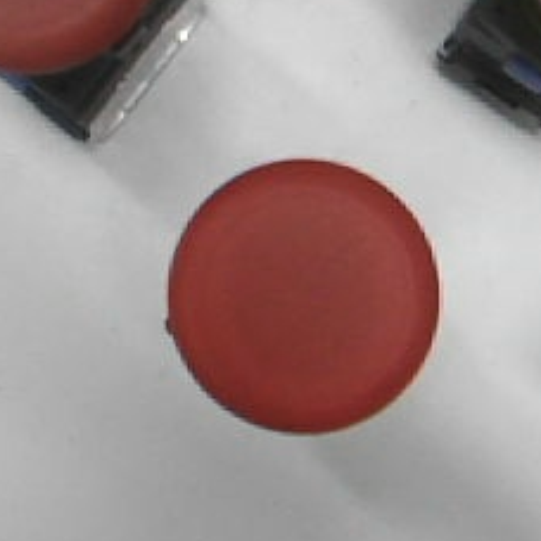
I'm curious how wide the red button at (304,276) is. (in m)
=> About 0.04 metres
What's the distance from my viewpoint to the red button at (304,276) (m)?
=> About 0.16 metres
